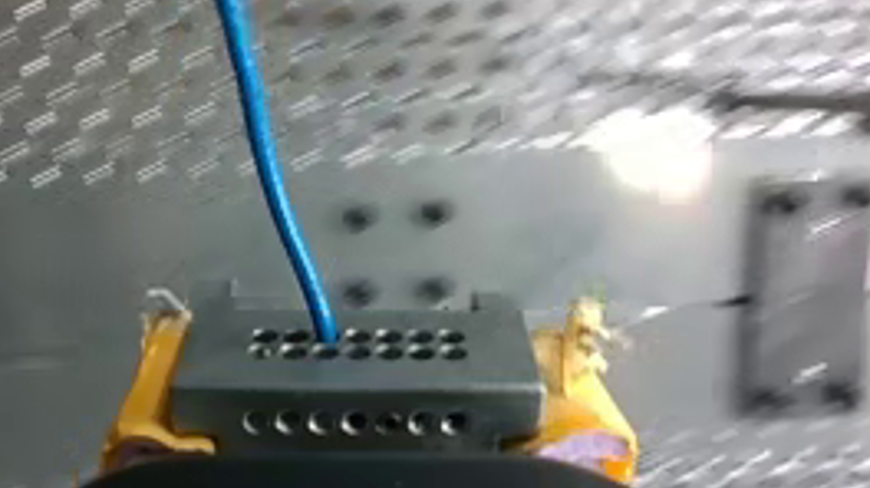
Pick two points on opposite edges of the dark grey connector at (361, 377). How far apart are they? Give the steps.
True size ≈ 4.3 cm
Edges: (177, 370), (543, 384)
Apparent size = √((543 − 177)² + (384 − 370)²) = 366 px
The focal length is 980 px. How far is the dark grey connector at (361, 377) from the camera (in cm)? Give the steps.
Distance from the camera = focal length × true size ÷ apparent size = 980 × 4.3 ÷ 366 = 11.5 cm
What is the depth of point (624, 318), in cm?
40.6
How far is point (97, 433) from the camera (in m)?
0.40
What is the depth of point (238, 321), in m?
0.13
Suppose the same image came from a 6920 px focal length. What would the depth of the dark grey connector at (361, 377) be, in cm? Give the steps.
Distance from the camera = focal length × true size ÷ apparent size = 6920 × 4.3 ÷ 366 = 81.3 cm
